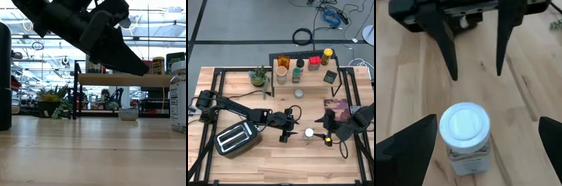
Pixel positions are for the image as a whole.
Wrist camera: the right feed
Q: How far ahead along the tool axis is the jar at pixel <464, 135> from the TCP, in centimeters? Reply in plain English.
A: Along the gripper's pointing direction, the jar at pixel <464, 135> lies ahead of the fingertips by 2.2 cm.
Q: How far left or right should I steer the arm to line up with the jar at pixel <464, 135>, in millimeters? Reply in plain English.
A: The off-center distance of the jar at pixel <464, 135> from the gripper centerline is 18 mm to the left.
